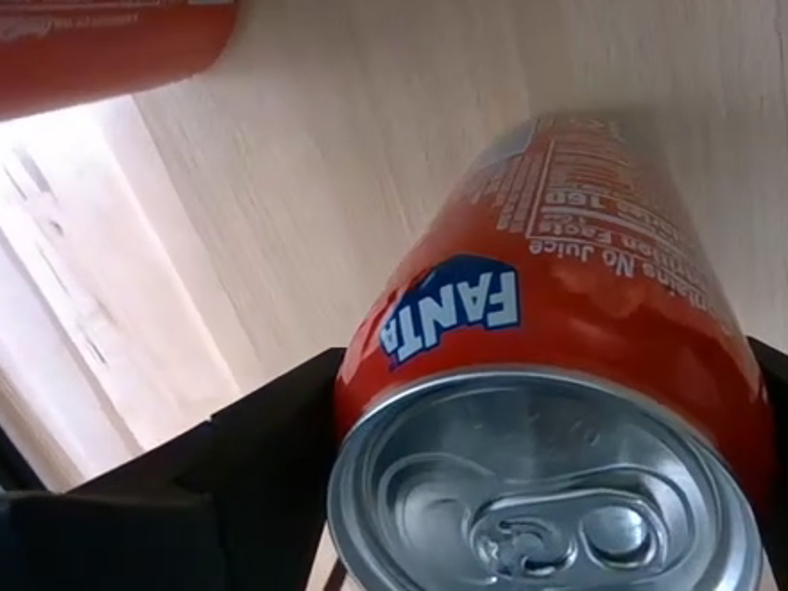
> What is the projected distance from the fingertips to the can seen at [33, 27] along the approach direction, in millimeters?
18 millimeters
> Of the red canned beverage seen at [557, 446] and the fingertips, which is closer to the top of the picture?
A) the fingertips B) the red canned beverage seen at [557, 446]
A) the fingertips
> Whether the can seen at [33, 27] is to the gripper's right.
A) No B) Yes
A) No
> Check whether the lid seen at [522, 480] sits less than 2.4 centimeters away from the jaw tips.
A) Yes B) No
B) No
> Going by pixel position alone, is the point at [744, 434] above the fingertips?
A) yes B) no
B) no
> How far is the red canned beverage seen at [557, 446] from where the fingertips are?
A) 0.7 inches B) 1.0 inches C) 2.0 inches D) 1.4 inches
D) 1.4 inches
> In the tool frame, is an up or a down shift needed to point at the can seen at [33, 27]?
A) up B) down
A) up
